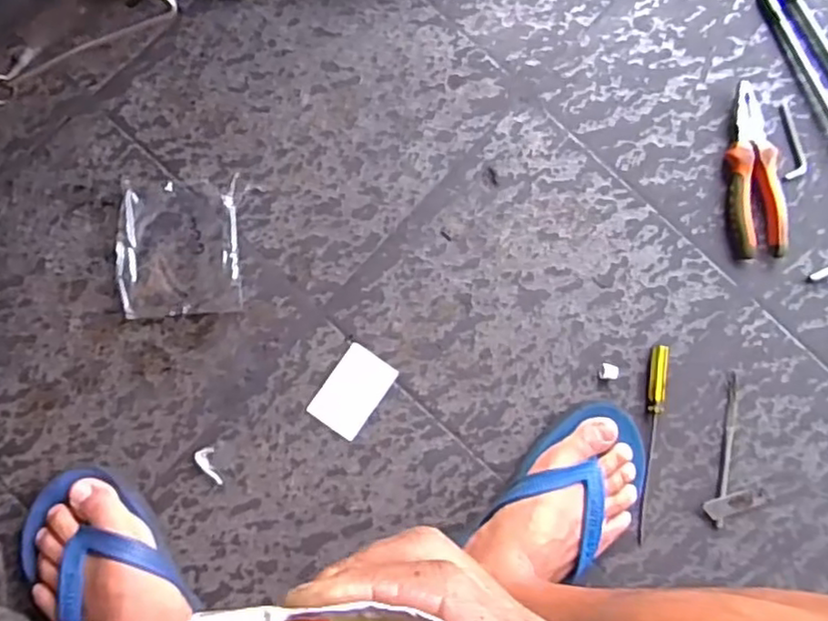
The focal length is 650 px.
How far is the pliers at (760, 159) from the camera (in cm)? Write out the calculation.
Opposite edges: (740, 81), (754, 257)
Actual size parallel to the image plane ~ 17.9 cm
Apparent size = sqrt((754 - 740)**2 + (257 - 81)**2) = 177 px
Depth = focal length * actual size / apparent size = 650 * 17.9 / 177 = 65.7 cm
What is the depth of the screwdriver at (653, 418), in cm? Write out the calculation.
Opposite edges: (659, 344), (644, 539)
Actual size parallel to the image plane ~ 18.5 cm
Apparent size = sqrt((659 - 644)**2 + (539 - 344)**2) = 196 px
Depth = focal length * actual size / apparent size = 650 * 18.5 / 196 = 61.4 cm
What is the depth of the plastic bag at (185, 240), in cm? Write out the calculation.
Opposite edges: (174, 180), (174, 318)
Actual size parallel to the image plane ~ 12.8 cm
Apparent size = 318 - 180 = 138 px
Depth = focal length * actual size / apparent size = 650 * 12.8 / 138 = 60.3 cm
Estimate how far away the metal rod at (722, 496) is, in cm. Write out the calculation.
Opposite edges: (738, 375), (709, 521)
Actual size parallel to the image plane ~ 14.4 cm
Apparent size = sqrt((738 - 709)**2 + (521 - 375)**2) = 149 px
Depth = focal length * actual size / apparent size = 650 * 14.4 / 149 = 62.8 cm
